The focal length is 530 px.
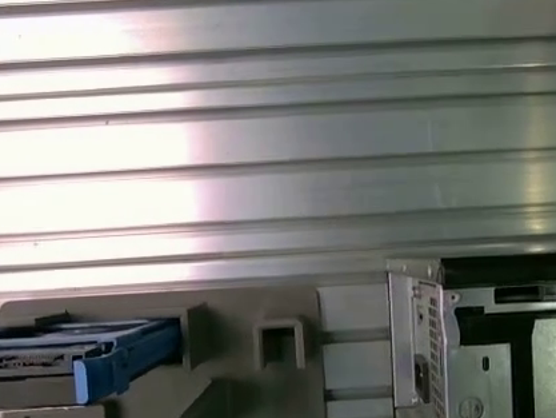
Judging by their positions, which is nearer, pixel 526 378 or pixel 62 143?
pixel 526 378

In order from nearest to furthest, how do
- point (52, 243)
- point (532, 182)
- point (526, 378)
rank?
1. point (526, 378)
2. point (532, 182)
3. point (52, 243)

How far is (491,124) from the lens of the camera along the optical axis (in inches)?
14.22

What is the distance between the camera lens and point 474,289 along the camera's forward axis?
0.19 meters

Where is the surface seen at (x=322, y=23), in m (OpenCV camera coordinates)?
(0.031, -0.128, 0.376)

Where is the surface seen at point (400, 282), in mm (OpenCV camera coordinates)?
(82, 49, 344)

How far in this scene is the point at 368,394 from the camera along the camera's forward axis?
1.153 feet

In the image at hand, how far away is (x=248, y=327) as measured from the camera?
357 mm

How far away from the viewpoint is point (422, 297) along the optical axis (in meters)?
0.31

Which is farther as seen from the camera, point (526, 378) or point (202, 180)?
point (202, 180)

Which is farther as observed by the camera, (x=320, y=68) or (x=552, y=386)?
(x=320, y=68)

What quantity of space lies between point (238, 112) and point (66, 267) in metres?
0.16

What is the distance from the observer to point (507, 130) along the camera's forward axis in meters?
0.36

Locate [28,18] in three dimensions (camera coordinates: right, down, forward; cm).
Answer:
(-17.2, -13.1, 39.5)

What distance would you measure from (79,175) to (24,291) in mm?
89

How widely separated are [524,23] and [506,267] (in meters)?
0.25

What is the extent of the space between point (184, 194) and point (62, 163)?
0.288 feet

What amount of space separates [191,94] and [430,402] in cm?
25.7

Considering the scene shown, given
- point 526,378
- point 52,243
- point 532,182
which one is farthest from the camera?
point 52,243

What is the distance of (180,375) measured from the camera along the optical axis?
356 mm

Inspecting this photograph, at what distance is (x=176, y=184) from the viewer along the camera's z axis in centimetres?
37.6

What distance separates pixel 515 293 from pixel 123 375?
6.62 inches

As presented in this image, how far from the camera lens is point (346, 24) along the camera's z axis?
375mm
